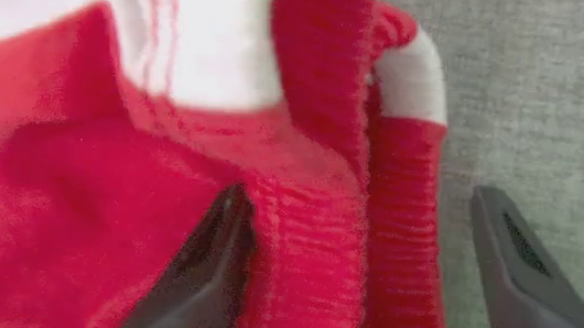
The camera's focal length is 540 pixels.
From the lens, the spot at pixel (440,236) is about 10.4 centimeters away.
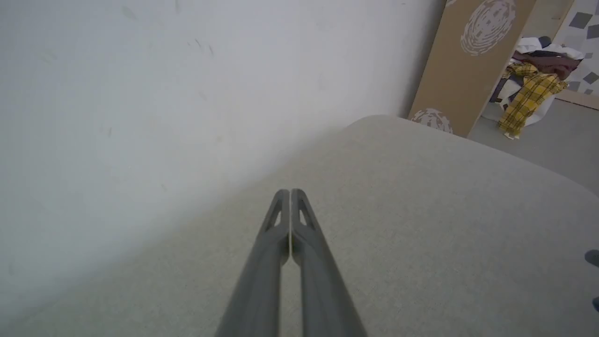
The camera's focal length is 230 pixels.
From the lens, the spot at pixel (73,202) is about 31.3 centimeters away.
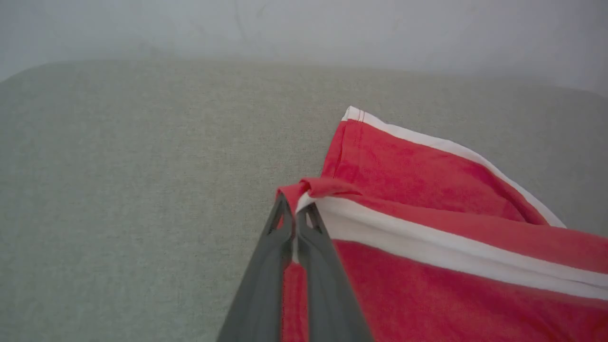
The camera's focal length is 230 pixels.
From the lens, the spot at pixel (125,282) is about 16.2 centimeters away.
